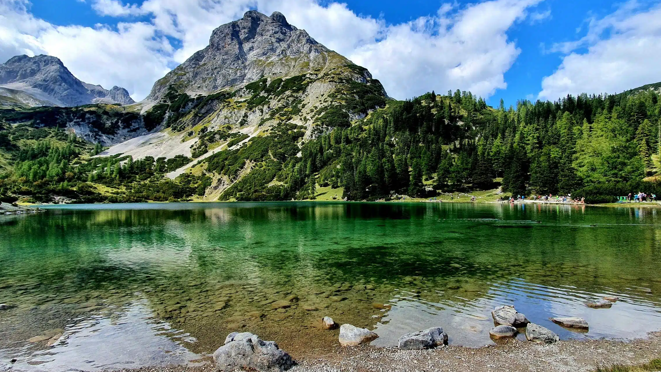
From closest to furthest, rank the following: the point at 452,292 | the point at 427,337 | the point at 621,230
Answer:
1. the point at 427,337
2. the point at 452,292
3. the point at 621,230

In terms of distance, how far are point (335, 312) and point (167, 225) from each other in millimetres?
60144

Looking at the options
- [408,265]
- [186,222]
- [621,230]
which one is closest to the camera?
[408,265]

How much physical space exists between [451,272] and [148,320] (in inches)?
802

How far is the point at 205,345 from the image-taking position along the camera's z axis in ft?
43.2

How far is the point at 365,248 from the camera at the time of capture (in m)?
37.8

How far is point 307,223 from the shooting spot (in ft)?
220

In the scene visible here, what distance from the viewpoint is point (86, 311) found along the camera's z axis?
17479 millimetres

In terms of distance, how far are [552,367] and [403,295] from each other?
366 inches

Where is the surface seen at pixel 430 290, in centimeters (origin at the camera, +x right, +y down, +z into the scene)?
(630, 663, 2068)

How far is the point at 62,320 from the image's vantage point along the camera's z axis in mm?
16134

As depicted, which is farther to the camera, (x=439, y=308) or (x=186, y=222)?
(x=186, y=222)

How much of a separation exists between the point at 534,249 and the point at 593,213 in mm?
52195

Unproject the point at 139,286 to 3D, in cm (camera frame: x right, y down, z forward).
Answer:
(-1342, 706, 2268)

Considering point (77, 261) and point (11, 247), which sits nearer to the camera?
point (77, 261)

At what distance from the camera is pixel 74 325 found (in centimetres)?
1543

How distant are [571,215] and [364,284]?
211 feet

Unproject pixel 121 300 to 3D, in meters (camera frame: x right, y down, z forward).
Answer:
(-12.60, 6.94, 19.46)

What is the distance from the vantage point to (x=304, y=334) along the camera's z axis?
14432 mm

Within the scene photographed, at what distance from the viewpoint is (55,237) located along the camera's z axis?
1943 inches

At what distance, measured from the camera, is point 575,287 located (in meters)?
20.4

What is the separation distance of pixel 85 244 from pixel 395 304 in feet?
143

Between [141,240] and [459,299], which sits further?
[141,240]
